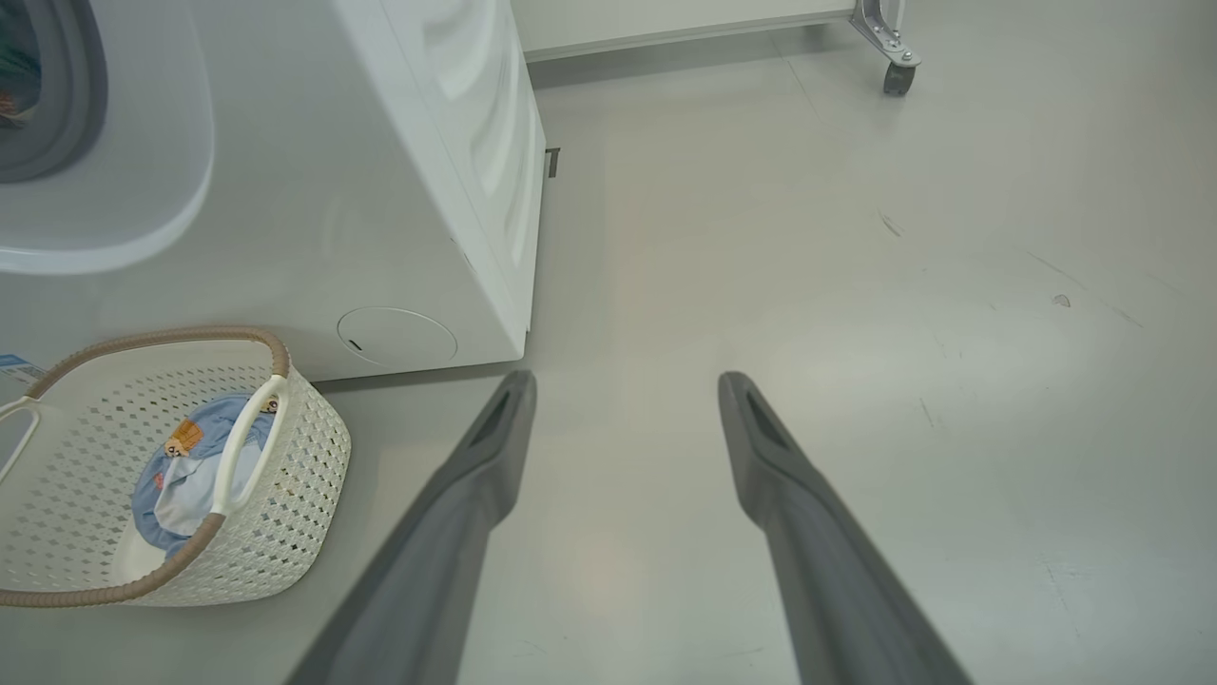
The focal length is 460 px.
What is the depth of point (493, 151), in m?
0.46
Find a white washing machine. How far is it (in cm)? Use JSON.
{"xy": [436, 190], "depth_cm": 32.0}
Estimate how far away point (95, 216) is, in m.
0.33
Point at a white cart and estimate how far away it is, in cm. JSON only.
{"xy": [894, 76], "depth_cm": 73.3}
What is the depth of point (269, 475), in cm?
34.6
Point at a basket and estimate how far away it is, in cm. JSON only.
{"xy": [304, 458], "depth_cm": 39.2}
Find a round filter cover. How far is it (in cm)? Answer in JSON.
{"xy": [394, 335], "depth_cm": 44.3}
